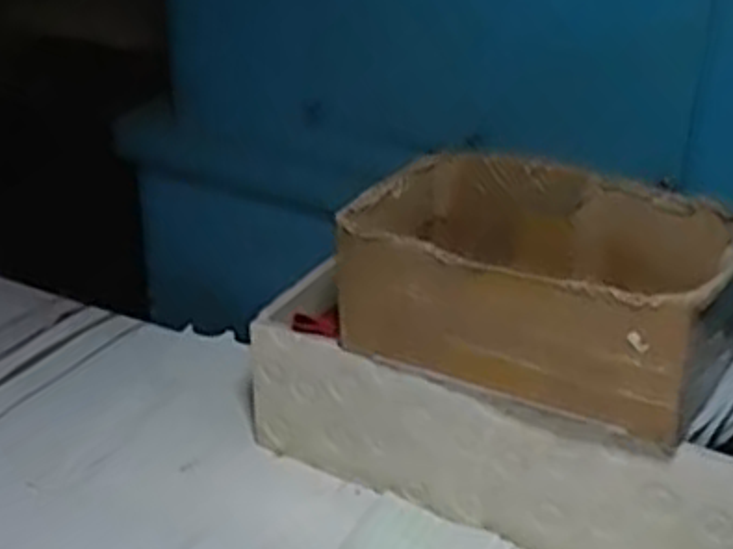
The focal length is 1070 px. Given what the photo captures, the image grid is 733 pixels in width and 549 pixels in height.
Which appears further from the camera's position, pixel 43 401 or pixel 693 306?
pixel 43 401

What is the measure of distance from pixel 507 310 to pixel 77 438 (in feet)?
0.982

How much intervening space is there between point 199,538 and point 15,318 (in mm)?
297

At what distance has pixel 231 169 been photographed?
2.614ft

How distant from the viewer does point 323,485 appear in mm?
629

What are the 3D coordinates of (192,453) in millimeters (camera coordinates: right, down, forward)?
(-107, 110, 647)

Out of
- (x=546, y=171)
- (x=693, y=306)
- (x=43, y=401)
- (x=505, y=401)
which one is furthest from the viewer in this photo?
(x=43, y=401)

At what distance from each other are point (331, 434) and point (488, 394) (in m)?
0.113

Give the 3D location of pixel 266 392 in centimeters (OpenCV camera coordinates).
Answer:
(-5.9, 7.0, 62.9)

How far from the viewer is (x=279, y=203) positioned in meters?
0.794

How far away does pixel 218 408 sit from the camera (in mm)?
685

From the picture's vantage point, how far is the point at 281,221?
0.792 meters

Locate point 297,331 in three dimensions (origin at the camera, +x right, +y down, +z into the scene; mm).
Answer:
(-39, 32, 605)

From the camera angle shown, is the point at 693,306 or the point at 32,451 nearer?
the point at 693,306

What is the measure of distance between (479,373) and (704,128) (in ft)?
0.536

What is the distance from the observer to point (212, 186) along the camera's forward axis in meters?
0.805

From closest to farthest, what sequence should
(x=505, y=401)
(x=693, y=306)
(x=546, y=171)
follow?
(x=693, y=306)
(x=505, y=401)
(x=546, y=171)

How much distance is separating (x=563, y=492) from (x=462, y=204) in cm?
17.7

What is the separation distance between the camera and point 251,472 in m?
0.635

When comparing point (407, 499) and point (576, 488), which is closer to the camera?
point (576, 488)

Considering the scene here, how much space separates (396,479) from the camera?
611mm

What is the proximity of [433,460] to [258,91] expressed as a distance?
0.990 feet

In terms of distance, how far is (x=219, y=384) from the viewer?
71.2cm
